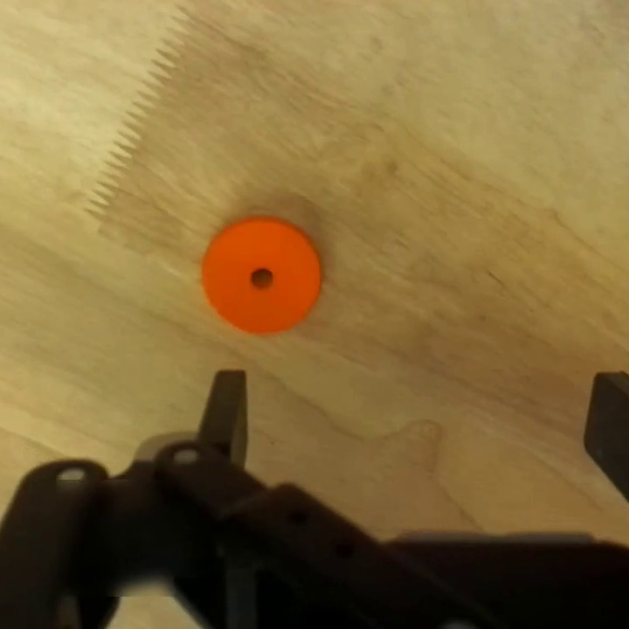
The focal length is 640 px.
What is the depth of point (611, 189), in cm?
20.1
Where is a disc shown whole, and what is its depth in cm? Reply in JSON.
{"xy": [262, 305], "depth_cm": 19.7}
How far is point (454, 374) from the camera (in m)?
0.220
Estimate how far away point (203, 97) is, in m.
0.184
